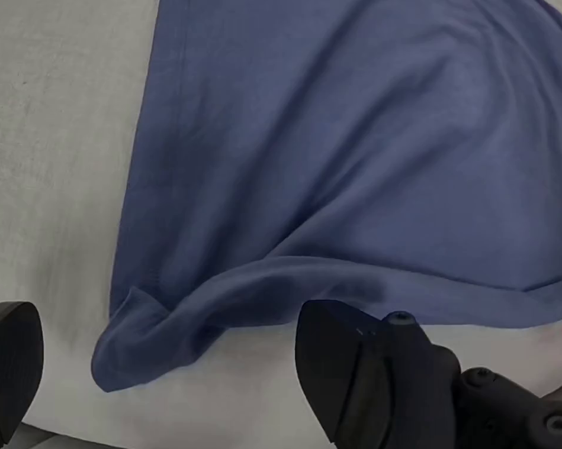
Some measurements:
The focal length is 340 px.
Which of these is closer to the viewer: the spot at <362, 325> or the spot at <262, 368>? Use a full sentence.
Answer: Between the spot at <362, 325> and the spot at <262, 368>, the one that comes first in depth is the spot at <362, 325>.
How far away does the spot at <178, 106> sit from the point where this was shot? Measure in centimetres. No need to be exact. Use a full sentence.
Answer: The spot at <178, 106> sits 16 cm from the camera.
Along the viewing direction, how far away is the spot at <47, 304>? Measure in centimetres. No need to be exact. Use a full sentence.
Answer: The distance from the camera to the spot at <47, 304> is 12 cm.
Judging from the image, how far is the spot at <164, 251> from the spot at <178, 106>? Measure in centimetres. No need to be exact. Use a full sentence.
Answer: The spot at <164, 251> and the spot at <178, 106> sit about 8 cm from each other.
